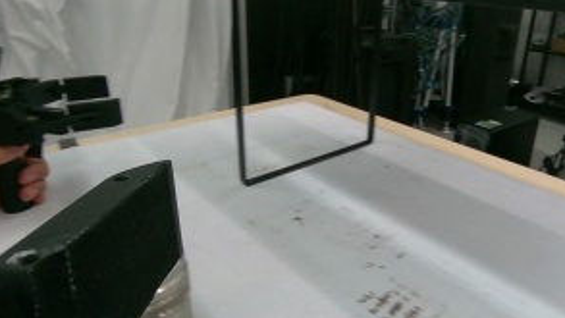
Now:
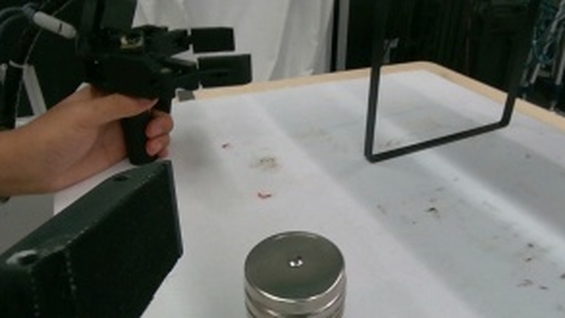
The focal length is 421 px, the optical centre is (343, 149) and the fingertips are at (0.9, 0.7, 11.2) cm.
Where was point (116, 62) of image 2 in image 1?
out of view
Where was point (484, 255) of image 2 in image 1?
[337, 248]
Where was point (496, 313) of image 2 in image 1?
[341, 291]
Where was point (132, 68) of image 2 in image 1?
out of view
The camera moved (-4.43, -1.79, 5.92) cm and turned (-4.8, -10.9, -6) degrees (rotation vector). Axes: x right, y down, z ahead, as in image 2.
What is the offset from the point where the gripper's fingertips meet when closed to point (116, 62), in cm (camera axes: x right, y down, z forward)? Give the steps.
Same point in image 1: out of view, so can't triangulate
Depth by eye ≈ 29.6 cm
Right of the camera = (x - centre x) · depth / focal length = (116 - 343) · 29.6 / 421 = -16.0 cm
Down from the camera = (y - centre y) · depth / focal length = (62 - 149) · 29.6 / 421 = -6.1 cm
Offset = (right, down, depth) - fingertips = (-16.0, -6.1, 29.6) - (0.9, 0.7, 11.2) = (-16.9, -6.8, 18.4) cm
Between the fingers? no
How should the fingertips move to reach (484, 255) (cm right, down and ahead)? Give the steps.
Same point in image 1: (337, 248)
Lens distortion: small
Corrected for the turn = (337, 248) rotated by (4.8, 10.9, 6) degrees = (409, 215)
Parallax in x = 409 - 484 = -75 px
Pixels from centre = 409 - 343 = 66 px
Depth = (focal length · move right - pixels from centre · move ahead) / parallax = (421 · (-4.43) - 66 · 5.92) / (-75) = (-1865.03 - 390.72) / (-75) = -2255.75 / (-75) = 30.1 cm
Right of the camera ≈ 10.2 cm
Down from the camera ≈ 7.7 cm
Offset = (right, down, depth) - fingertips = (10.2, 7.7, 30.1) - (0.9, 0.7, 11.2) = (9.3, 7.0, 18.9) cm
Between the fingers? no
